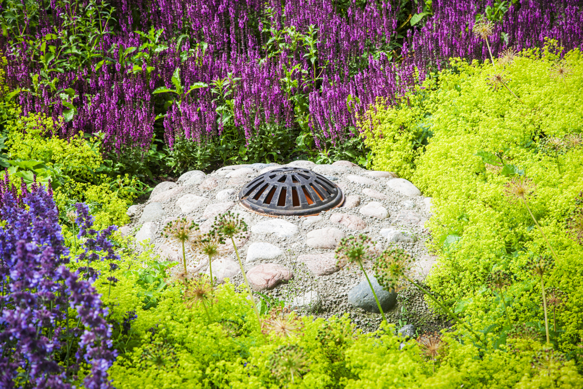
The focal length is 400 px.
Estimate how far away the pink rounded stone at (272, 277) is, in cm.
303.3
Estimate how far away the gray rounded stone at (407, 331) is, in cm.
277.7
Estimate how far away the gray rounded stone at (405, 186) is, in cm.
431.2
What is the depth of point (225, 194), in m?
4.168
